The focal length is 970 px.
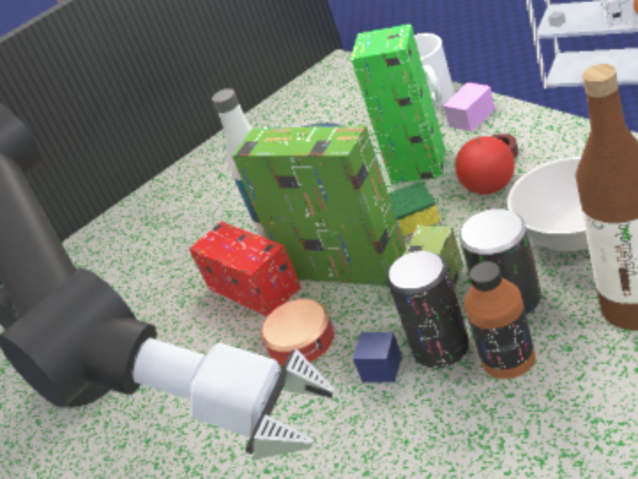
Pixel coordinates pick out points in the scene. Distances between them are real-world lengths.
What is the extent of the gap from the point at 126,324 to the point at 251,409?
13.7 cm

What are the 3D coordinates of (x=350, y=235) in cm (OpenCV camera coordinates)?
(3.9, -0.5, 118.3)

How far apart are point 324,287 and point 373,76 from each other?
0.28 m

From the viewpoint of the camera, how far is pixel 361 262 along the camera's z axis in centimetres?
120.8

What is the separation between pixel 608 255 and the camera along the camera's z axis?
991 mm

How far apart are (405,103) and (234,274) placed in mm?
322

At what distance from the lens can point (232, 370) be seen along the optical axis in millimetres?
834

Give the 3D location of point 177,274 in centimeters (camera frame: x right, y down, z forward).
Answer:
(-19.9, 4.9, 137.1)

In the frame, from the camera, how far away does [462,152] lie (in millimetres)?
1274

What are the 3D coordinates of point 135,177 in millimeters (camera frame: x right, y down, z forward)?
(-298, -101, 1575)

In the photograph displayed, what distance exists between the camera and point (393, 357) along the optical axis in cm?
109.1

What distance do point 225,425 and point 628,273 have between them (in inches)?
17.47

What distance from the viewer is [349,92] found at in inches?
63.76

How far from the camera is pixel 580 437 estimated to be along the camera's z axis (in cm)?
96.5

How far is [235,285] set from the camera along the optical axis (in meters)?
1.25

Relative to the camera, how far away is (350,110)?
1.57 metres

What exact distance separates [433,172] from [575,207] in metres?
0.22
